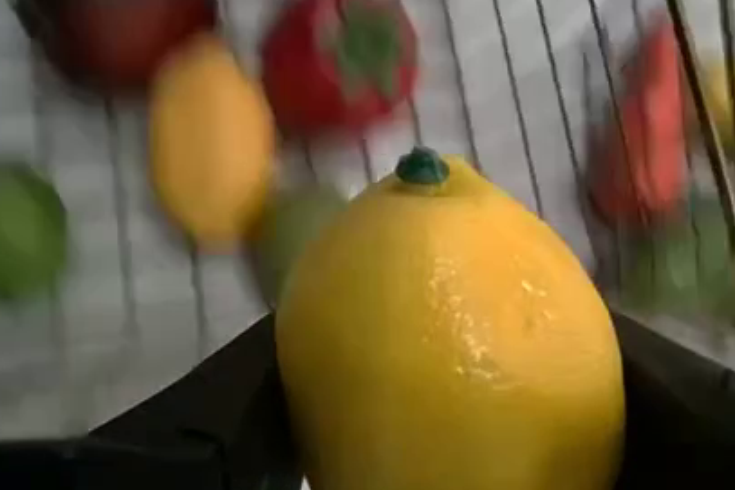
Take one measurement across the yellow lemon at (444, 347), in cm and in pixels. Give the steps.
Actual size ≈ 4.6 cm
Edge pixels: (277, 347), (618, 347)
Size in pixels = 618 − 277 = 341 px
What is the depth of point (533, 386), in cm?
6.9
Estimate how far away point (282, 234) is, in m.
0.239
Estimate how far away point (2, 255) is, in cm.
22.6
